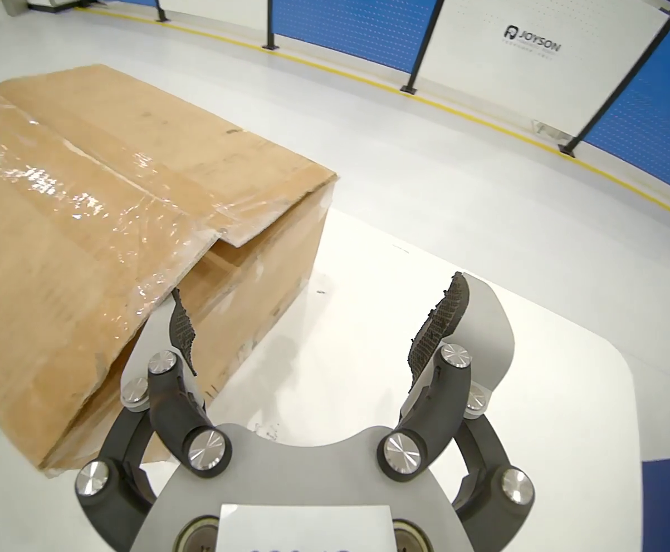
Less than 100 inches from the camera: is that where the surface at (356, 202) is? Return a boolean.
true
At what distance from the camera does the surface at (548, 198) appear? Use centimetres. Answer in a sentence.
The depth of the surface at (548, 198) is 179.3 centimetres.
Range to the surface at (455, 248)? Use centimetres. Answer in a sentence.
The surface at (455, 248) has a depth from the camera of 135.3 centimetres.
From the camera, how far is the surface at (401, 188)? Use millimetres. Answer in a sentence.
The surface at (401, 188) sits 1535 millimetres from the camera.
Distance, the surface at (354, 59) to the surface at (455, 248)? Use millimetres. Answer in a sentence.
From the surface at (354, 59) to the surface at (455, 248) it is 2123 millimetres.
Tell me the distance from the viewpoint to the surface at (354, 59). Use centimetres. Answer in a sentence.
The surface at (354, 59) is at a depth of 233.8 centimetres.
